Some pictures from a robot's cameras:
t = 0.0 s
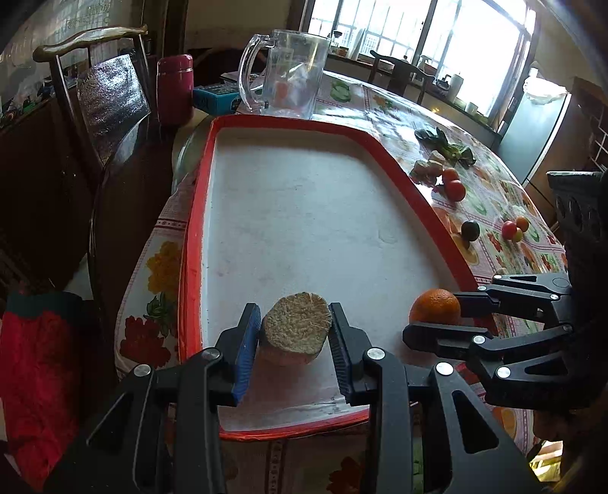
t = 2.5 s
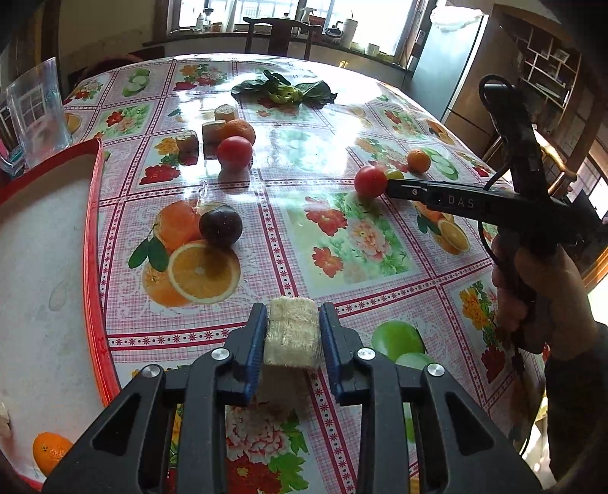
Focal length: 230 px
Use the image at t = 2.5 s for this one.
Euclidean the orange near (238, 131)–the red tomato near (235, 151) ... 1.3 inches.
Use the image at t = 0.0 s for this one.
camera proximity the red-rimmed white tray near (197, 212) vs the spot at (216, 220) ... The red-rimmed white tray near (197, 212).
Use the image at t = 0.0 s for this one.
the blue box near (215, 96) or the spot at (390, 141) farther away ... The spot at (390, 141).
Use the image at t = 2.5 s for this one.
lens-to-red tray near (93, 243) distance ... 4.6 inches.
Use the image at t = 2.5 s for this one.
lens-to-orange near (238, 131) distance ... 7.8 inches.
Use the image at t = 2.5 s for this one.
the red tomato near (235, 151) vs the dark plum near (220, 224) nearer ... The dark plum.
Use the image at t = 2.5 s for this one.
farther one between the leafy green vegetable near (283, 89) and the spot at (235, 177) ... The leafy green vegetable near (283, 89).
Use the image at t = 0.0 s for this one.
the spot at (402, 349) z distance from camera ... 5.3 inches.
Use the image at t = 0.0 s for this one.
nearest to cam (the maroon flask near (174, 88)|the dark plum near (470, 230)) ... The dark plum.
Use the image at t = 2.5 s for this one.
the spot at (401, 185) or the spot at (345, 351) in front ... The spot at (345, 351).
